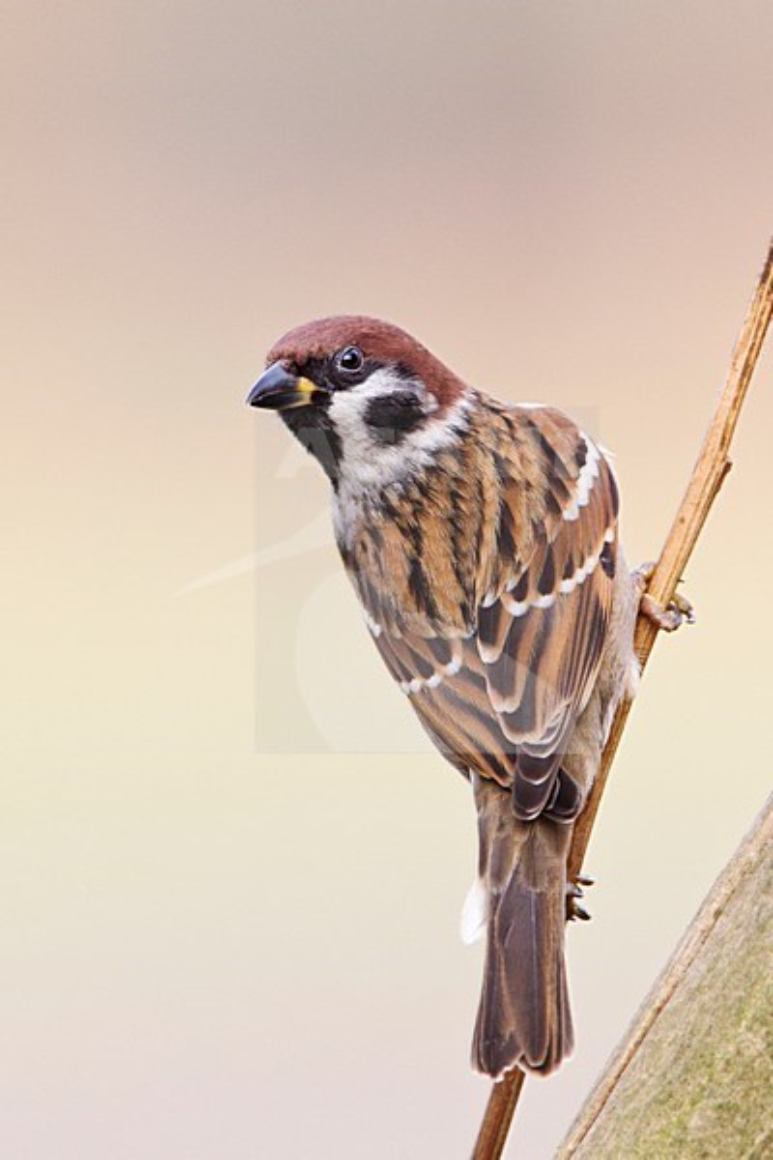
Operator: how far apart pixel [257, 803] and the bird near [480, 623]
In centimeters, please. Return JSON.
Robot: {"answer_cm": 5}
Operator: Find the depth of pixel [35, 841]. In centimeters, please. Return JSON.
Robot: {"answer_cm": 40}
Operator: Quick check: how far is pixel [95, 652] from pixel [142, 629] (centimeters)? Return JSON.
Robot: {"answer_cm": 1}
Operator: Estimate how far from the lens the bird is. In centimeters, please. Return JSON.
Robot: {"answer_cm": 42}
